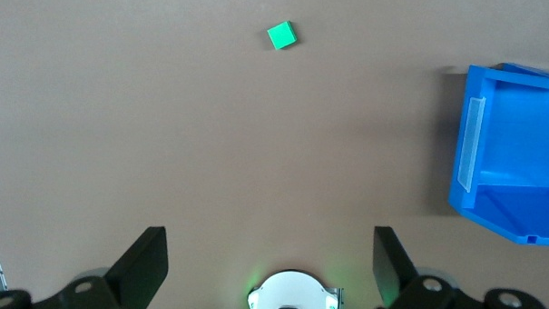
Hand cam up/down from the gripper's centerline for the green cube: up
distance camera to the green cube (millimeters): 566
